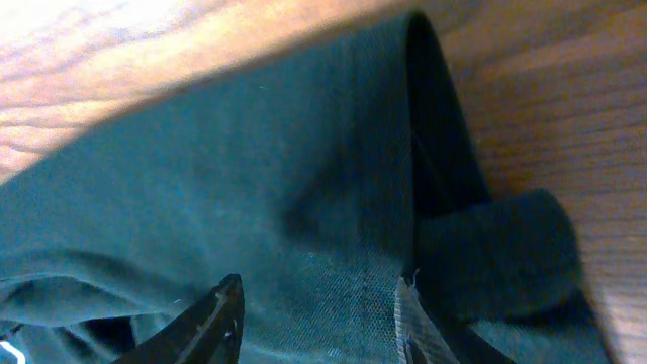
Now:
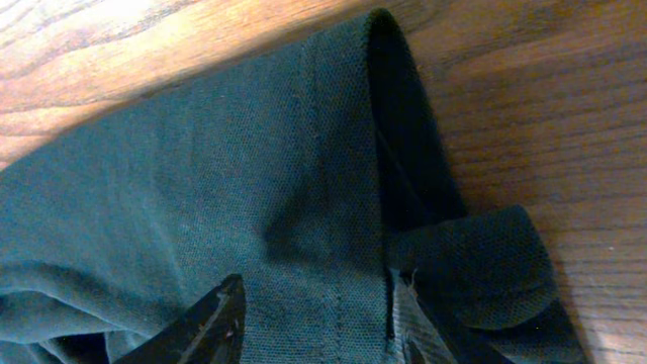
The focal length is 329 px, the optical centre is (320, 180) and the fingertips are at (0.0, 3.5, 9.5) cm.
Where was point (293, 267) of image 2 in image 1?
[322, 255]
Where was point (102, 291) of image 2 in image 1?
[133, 276]
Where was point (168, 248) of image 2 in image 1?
[200, 234]
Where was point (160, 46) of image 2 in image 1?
[197, 43]
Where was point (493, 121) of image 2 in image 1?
[521, 118]
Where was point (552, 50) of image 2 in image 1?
[579, 50]
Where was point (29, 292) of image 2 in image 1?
[60, 277]
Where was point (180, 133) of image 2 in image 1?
[218, 125]
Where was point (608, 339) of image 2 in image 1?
[626, 325]
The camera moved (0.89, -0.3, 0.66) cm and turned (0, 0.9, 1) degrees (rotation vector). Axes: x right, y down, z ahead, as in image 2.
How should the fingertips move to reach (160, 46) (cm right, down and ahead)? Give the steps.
Same point in image 1: (197, 43)
Lens distortion: small
Corrected for the turn = (197, 43) rotated by (0, -0.9, -1) degrees = (189, 44)
Shift in x = 189 − 160 = 29 px
Pixels from centre = 189 − 320 = -131 px
Depth = (focal length × move right − pixels from centre × move ahead) ÷ shift = (329 × 0.89 − (-131) × 0.66) ÷ 29 = (292.81 − (-86.46)) ÷ 29 = 379.27 ÷ 29 = 13.1 cm
Right of the camera = (x − centre x) × depth ÷ focal length = (160 − 320) × 13.1 ÷ 329 = -6.4 cm
Down from the camera = (y − centre y) × depth ÷ focal length = (46 − 180) × 13.1 ÷ 329 = -5.3 cm
From the fingertips = (right, down, depth) − fingertips = (-6.4, -5.3, 13.1) − (0.0, 3.5, 9.5) = (-6.4, -8.8, 3.6) cm
Between the fingers? no
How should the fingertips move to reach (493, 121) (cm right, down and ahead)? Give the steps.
Same point in image 1: (521, 118)
Lens distortion: small
Corrected for the turn = (521, 118) rotated by (0, -0.9, -1) degrees = (513, 115)
Shift in x = 513 − 493 = 20 px
Pixels from centre = 513 − 320 = 193 px
Depth = (focal length × move right − pixels from centre × move ahead) ÷ shift = (329 × 0.89 − 193 × 0.66) ÷ 20 = (292.81 − 127.38) ÷ 20 = 165.43 ÷ 20 = 8.3 cm
Right of the camera = (x − centre x) × depth ÷ focal length = (493 − 320) × 8.3 ÷ 329 = 4.4 cm
Down from the camera = (y − centre y) × depth ÷ focal length = (121 − 180) × 8.3 ÷ 329 = -1.5 cm
From the fingertips = (right, down, depth) − fingertips = (4.4, -1.5, 8.3) − (0.0, 3.5, 9.5) = (4.4, -5.0, -1.2) cm
Between the fingers? no
